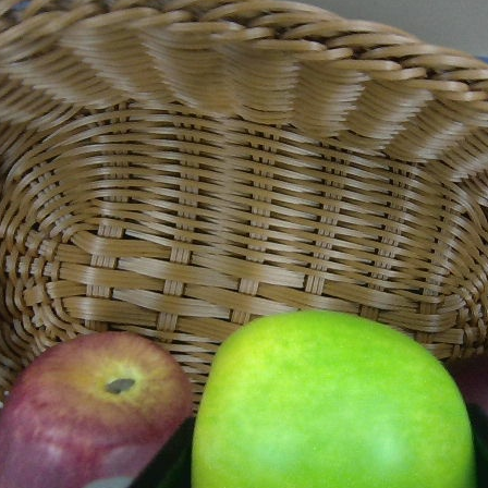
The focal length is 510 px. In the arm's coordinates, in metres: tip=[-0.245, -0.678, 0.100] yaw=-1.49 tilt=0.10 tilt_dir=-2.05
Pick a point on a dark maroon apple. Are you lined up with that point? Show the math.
Dark maroon apple: pixel (96, 405)
Going straight down, the gripper lands at: (296, 327)
Error right in the image ≈ -0.080 m
Error up in the image ≈ -0.004 m
Image right, in the arm's axes = (cos(yaw), sin(yaw)) = (cos(-1.49), sin(-1.49)) = (0.081, -0.997)
Image up, in the arm's axes = (-sin(yaw), cos(yaw)) = (0.997, 0.081)
Move = error right × image right + error up × image up = -0.080 × (0.081, -0.997) + (-0.004) × (0.997, 0.081) = (-0.010, 0.079) m
Target = tip + move = (-0.245, -0.678) + (-0.010, 0.079) = (-0.255, -0.599) m
Length of the move = √((-0.010)² + 0.079²) = 0.080 m
Lined up (within 0.02 m)? 0.080 ≥ 0.02, so no
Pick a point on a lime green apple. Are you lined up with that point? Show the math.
Lime green apple: pixel (326, 406)
Going straight down, the gripper lands at: (296, 327)
Error right in the image ≈ -0.004 m
Error up in the image ≈ 0.022 m (as if seen from straight overhead; perspective puts the point's pixel below the landing spot)
Image right, in the arm's axes = (cos(yaw), sin(yaw)) = (cos(-1.49), sin(-1.49)) = (0.081, -0.997)
Image up, in the arm's axes = (-sin(yaw), cos(yaw)) = (0.997, 0.081)
Move = error right × image right + error up × image up = -0.004 × (0.081, -0.997) + 0.022 × (0.997, 0.081) = (0.022, 0.006) m
Target = tip + move = (-0.245, -0.678) + (0.022, 0.006) = (-0.223, -0.672) m
Length of the move = √(0.022² + 0.006²) = 0.023 m
Lined up (within 0.02 m)? 0.023 ≥ 0.02, so no
